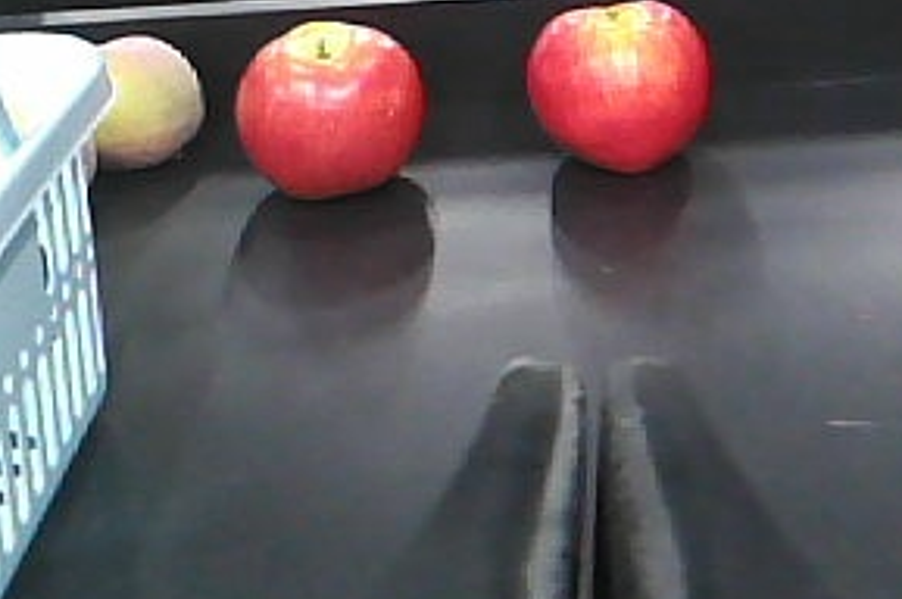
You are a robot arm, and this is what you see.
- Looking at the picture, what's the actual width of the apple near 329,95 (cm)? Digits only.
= 10
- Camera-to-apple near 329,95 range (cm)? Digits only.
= 78
